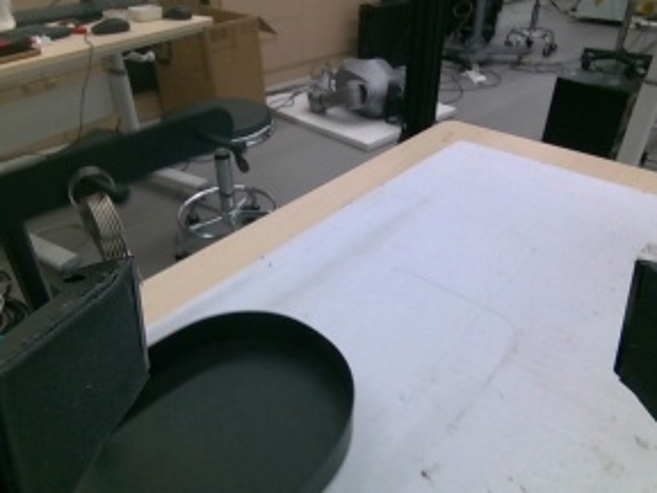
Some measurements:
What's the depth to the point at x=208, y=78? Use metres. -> The camera is 2.157 metres from the point at x=208, y=78.
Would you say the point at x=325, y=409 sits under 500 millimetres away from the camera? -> yes
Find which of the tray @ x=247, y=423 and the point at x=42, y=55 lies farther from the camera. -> The point at x=42, y=55 is further away.
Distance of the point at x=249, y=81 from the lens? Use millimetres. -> Depth: 2282 millimetres.
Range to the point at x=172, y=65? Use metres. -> It's roughly 2.283 metres from the lens.
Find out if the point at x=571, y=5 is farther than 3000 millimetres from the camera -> yes
